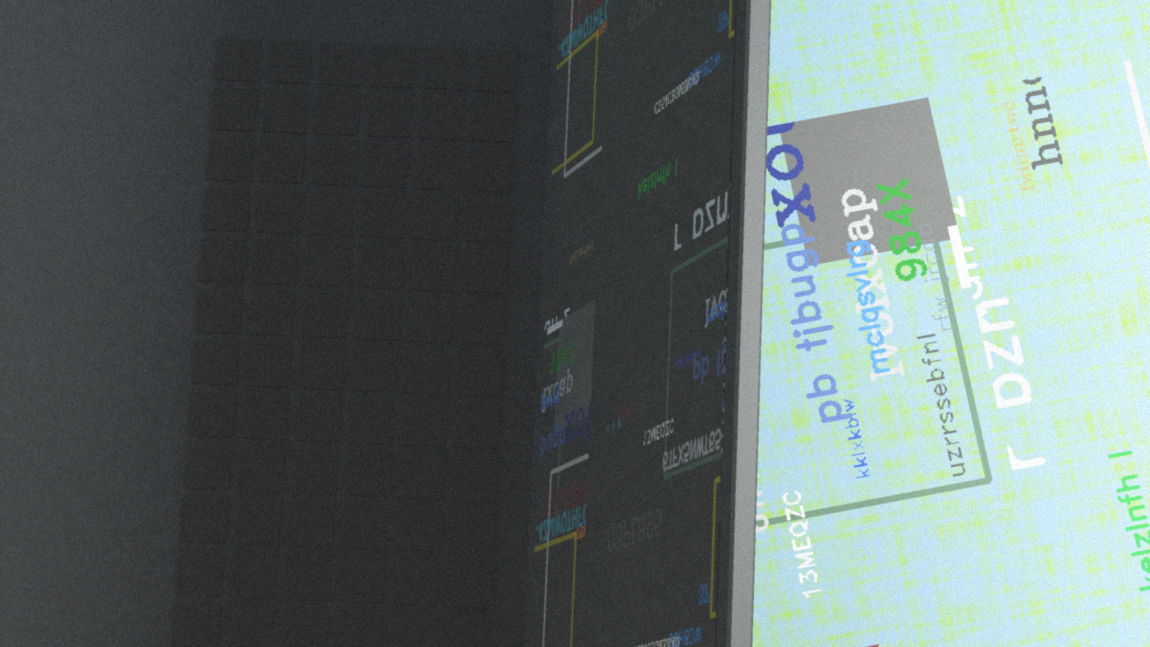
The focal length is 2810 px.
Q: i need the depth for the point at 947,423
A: Around 1.019 m
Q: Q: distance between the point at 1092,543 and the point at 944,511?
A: Around 0.054 m
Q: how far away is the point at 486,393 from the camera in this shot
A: Around 1.008 m
